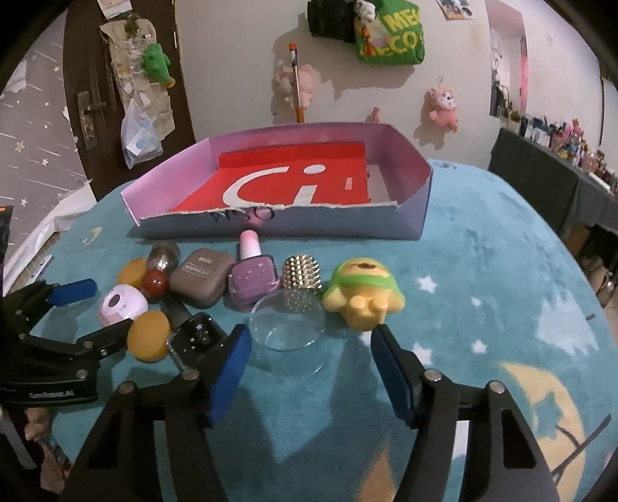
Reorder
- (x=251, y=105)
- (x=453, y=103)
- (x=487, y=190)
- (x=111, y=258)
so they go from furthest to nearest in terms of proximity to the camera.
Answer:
(x=251, y=105) > (x=453, y=103) > (x=487, y=190) > (x=111, y=258)

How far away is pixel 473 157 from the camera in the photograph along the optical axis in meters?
1.04

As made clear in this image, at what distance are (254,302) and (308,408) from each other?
81 millimetres

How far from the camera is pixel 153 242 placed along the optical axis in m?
0.24

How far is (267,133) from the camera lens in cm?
34.0

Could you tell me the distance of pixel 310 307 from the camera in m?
0.12

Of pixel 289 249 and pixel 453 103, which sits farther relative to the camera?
pixel 453 103

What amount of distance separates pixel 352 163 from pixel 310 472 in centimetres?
36.1

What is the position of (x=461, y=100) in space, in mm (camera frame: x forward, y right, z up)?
(834, 817, 899)

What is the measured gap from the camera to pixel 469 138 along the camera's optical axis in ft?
3.18

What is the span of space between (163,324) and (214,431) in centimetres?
7.6

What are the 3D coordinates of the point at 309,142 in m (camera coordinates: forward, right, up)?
(0.344, 0.000, 0.202)

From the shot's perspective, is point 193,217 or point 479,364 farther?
point 193,217

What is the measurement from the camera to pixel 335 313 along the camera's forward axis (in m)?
0.15

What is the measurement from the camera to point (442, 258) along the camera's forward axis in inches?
6.98

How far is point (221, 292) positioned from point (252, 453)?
111mm

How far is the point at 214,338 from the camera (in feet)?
0.39

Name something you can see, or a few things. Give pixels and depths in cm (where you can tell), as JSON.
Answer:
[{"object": "red floor", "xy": [293, 185], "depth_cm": 29.8}, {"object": "dark shelf", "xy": [556, 162]}, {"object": "dark door", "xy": [95, 61]}]
